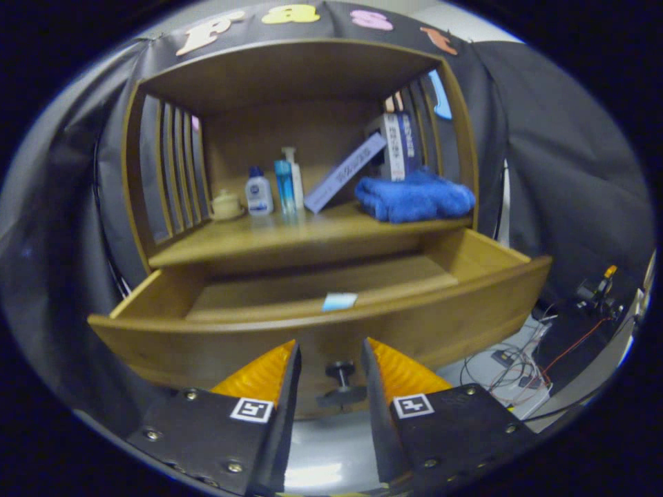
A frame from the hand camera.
**Question:** Range to the small cream lidded pot at column 226, row 205 (meters)? Number only.
**Answer:** 0.500

**Question:** Can you tell how far the upright white-and-blue box at column 396, row 146 is from the camera (meters)? Number only.
**Answer:** 0.447

**Question:** Tell me the distance between the camera and the long pale carton at column 344, row 172. I need it in meters. Number only.
**Answer:** 0.459

**Question:** Find out if the surface at column 309, row 169 is farther than 0.24 metres from the camera
True or false?
**Answer:** true

